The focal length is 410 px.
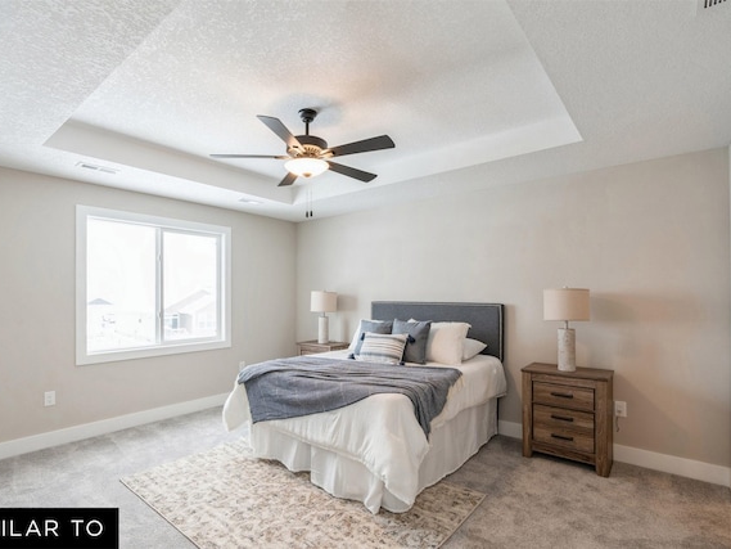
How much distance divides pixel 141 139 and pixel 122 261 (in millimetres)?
1477

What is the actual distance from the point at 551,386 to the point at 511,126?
2064mm

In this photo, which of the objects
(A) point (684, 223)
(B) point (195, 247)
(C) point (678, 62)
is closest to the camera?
(C) point (678, 62)

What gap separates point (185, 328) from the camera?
15.8ft

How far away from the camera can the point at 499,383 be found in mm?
3784

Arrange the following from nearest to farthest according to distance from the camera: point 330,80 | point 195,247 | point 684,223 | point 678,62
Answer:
point 678,62, point 330,80, point 684,223, point 195,247

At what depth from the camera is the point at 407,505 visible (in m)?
2.46

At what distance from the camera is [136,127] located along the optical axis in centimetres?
316

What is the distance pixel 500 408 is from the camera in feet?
13.1

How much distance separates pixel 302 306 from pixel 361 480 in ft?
11.7

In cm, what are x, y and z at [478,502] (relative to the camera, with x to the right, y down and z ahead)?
(72, 146, 266)

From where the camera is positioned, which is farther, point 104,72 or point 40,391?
point 40,391

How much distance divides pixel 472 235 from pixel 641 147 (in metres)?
1.61

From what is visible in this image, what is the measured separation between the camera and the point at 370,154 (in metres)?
3.85

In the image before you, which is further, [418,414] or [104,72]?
[418,414]

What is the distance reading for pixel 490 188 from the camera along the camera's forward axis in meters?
4.18

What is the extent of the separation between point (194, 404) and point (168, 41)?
154 inches

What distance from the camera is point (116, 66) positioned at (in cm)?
192

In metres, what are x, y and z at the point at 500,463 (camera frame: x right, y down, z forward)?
(1.07, 1.50, 3.29)

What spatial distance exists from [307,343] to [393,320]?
53.3 inches

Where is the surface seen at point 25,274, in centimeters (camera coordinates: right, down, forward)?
(-298, 0, 347)

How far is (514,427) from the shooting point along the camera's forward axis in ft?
12.8
